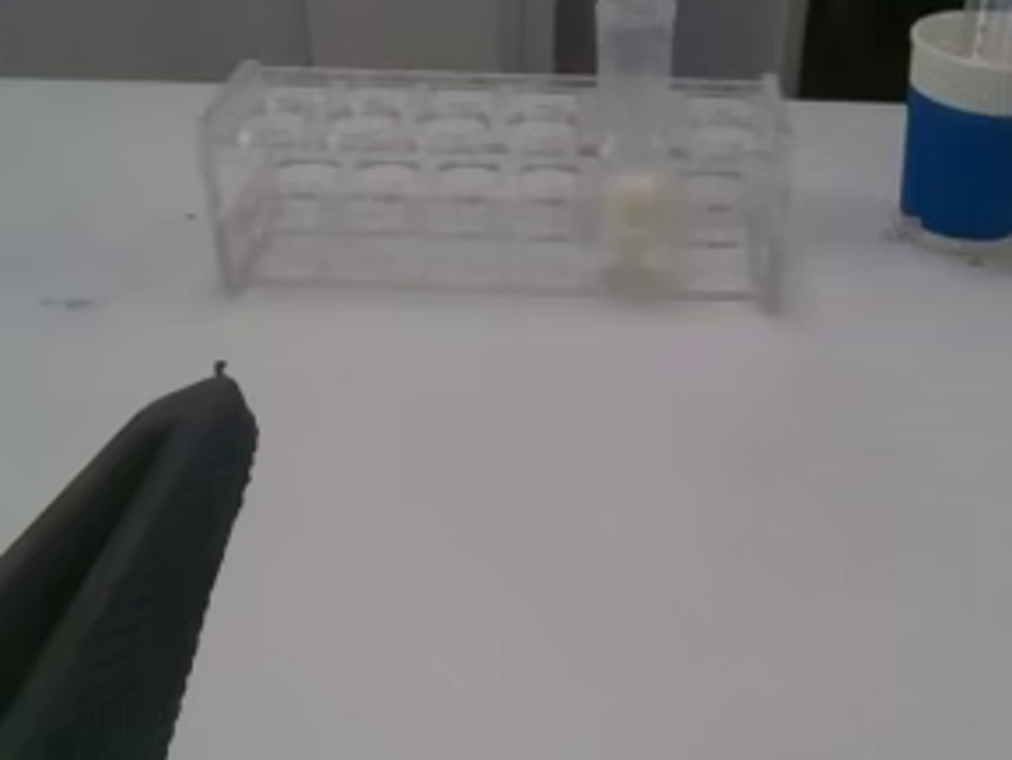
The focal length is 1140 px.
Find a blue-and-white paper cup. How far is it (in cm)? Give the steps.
Pixel: (992, 99)
Opposite edges: (989, 239), (1002, 51)
Size in the image = √((1002 − 989)² + (239 − 51)²) = 188 px
True size ≈ 8.6 cm
Depth = focal length × true size / size in the image = 1140 × 8.6 / 188 = 52.1 cm
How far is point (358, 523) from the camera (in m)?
0.376
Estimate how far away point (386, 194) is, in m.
0.483
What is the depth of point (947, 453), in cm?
41.0
